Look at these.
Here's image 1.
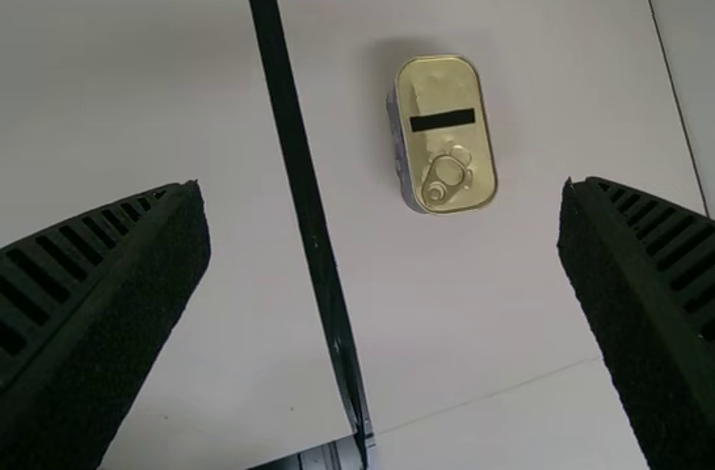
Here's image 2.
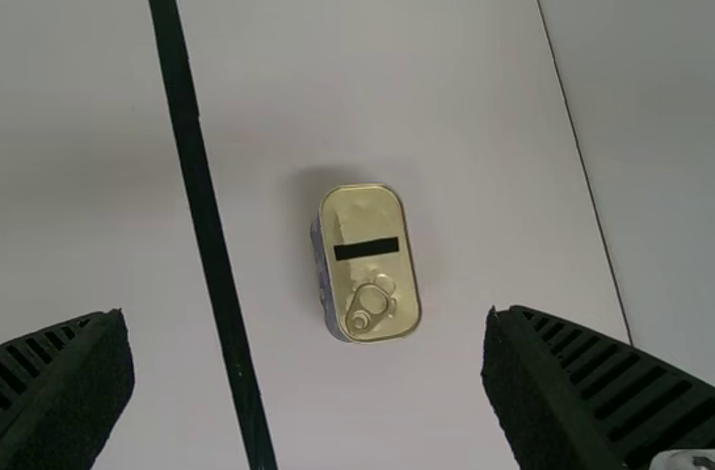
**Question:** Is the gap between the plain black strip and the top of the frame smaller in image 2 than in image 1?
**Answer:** no

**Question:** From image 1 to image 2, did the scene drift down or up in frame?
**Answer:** down

